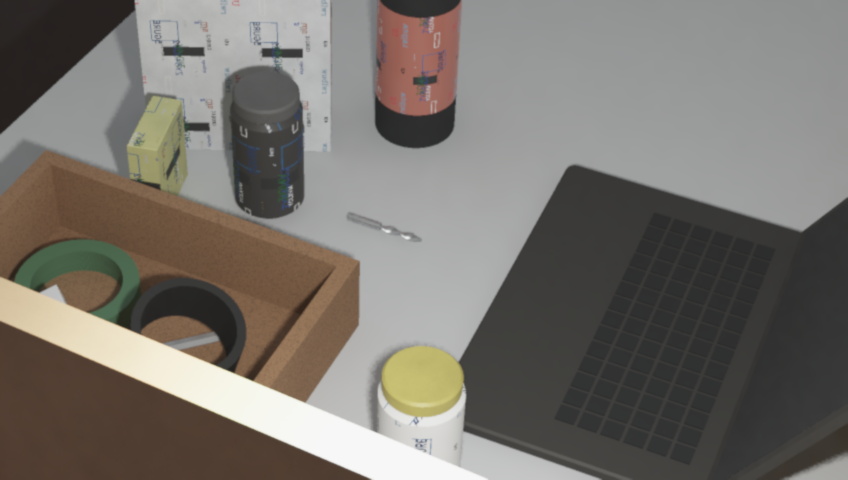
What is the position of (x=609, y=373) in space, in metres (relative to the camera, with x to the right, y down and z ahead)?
(0.150, 0.108, 1.374)

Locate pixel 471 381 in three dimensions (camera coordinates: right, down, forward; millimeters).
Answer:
(38, 114, 1364)

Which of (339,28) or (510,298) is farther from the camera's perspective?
(339,28)

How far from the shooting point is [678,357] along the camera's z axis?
138.9 cm

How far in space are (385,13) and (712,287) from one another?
372 mm

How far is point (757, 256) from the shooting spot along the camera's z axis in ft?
4.85

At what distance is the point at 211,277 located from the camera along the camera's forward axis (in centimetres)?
144.4

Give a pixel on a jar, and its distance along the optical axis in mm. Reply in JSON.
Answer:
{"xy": [267, 144], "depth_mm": 1443}

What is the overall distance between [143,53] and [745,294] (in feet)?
1.85

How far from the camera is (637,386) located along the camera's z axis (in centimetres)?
136.5

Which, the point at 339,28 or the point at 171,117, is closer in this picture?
the point at 171,117

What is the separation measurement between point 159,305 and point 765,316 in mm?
504

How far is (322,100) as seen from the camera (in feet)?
5.04

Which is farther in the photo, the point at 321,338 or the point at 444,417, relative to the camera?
the point at 321,338

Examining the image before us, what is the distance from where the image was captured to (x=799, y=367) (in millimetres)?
1288

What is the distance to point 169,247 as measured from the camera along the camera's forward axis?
144.3 centimetres

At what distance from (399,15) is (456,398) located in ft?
1.38

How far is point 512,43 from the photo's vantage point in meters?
1.71
